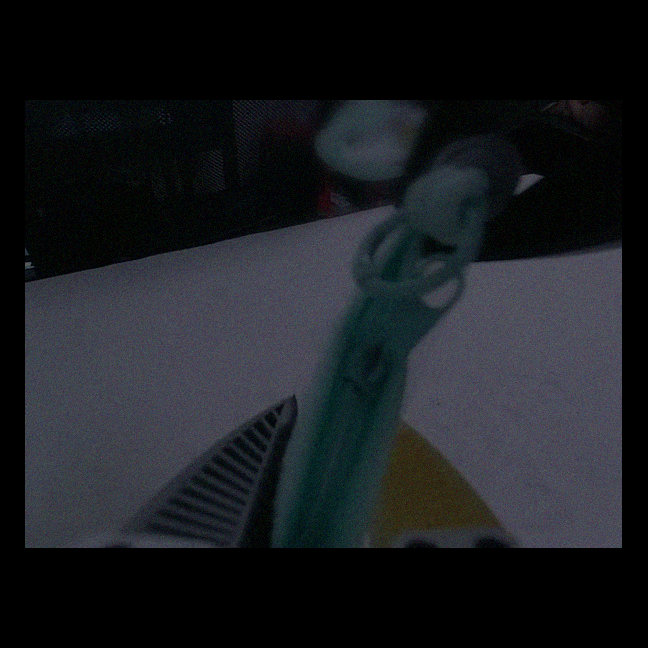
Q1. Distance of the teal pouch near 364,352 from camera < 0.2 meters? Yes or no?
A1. yes

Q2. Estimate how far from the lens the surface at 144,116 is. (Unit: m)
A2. approximately 0.495 meters

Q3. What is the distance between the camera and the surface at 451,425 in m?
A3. approximately 0.318 meters

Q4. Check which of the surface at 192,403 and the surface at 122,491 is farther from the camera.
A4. the surface at 192,403

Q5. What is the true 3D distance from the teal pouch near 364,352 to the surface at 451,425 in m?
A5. approximately 0.245 meters

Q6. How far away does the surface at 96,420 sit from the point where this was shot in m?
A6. approximately 0.323 meters

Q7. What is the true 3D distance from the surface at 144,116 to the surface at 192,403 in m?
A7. approximately 0.355 meters

